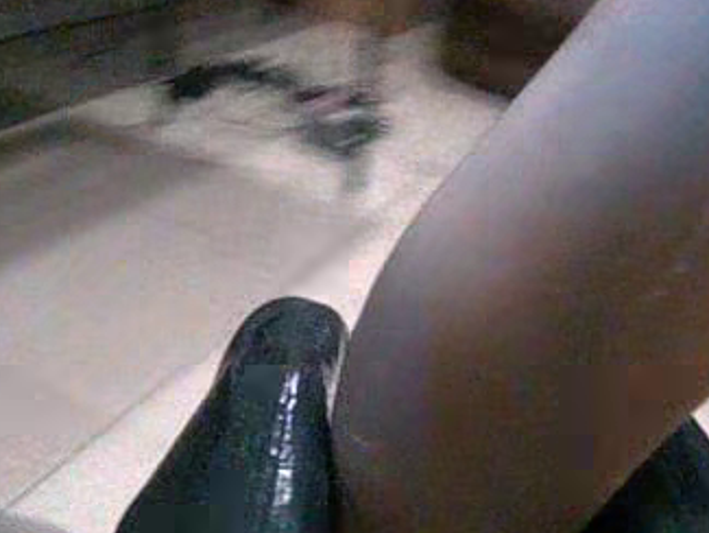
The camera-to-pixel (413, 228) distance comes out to 63 millimeters.
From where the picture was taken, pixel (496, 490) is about 59 millimeters away.
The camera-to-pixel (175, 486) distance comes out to 60 millimeters.
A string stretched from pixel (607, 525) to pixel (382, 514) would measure 16 millimeters.
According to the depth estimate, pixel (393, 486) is 61 millimeters from the camera.
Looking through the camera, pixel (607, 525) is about 64 millimeters away.
